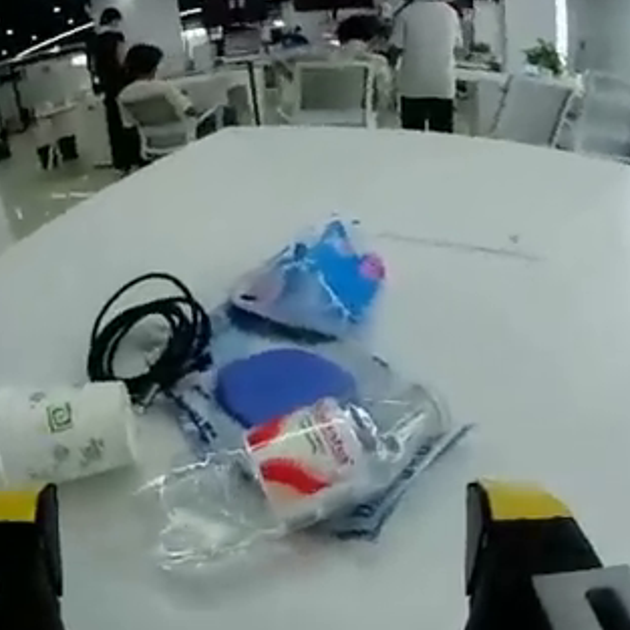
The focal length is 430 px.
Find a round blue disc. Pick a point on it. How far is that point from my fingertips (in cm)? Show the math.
Where the fingertips would meet: pixel (294, 478), depth ~ 12.8 cm
Round blue disc: pixel (262, 385), depth ~ 28.3 cm
Ahead = object depth - fingertip depth = 28.3 - 12.8 = 15.5 cm
Right of the fingertips ~ -0.9 cm
Down from the fingertips ~ -0.1 cm
Total distance = sqrt(ahead**2 + right**2 + down**2) = sqrt(15.5**2 + (-0.9)**2 + (-0.1)**2) = 15.5 cm
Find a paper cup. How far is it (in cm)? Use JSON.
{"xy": [57, 433], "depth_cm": 21.7}
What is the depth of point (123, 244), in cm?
53.8
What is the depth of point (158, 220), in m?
0.594
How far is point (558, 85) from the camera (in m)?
1.087
